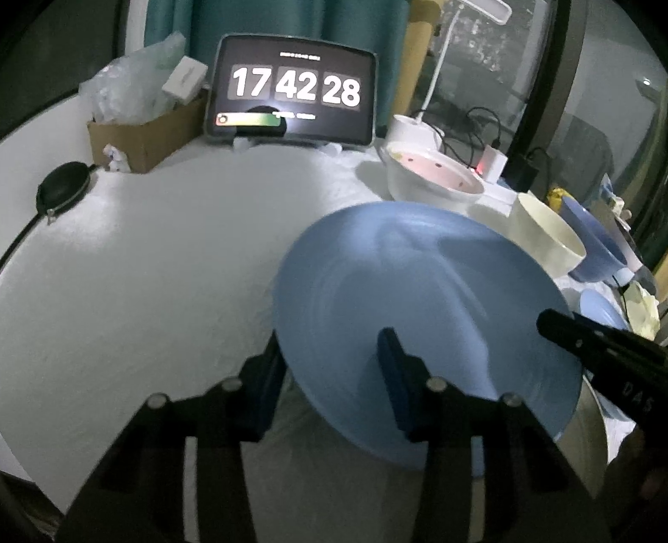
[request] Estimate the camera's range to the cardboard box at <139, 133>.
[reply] approximately 19.6 centimetres
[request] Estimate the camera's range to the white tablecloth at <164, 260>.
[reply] approximately 16.5 centimetres
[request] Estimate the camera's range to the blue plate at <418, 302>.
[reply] approximately 16.0 centimetres
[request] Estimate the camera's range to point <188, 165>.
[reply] approximately 26.3 centimetres
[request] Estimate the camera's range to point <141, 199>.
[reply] approximately 20.7 centimetres
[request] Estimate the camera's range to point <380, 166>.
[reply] approximately 35.0 centimetres
